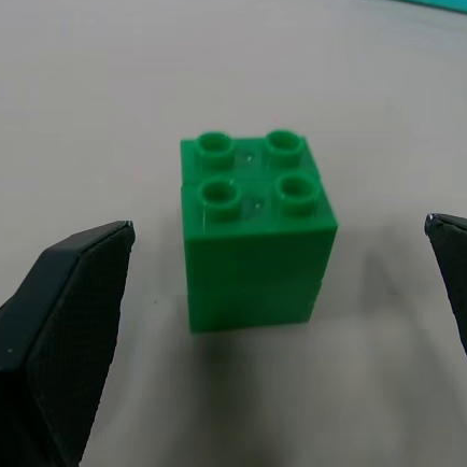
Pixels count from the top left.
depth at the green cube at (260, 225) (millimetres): 87
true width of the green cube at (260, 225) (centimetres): 3.1
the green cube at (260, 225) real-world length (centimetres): 4.7
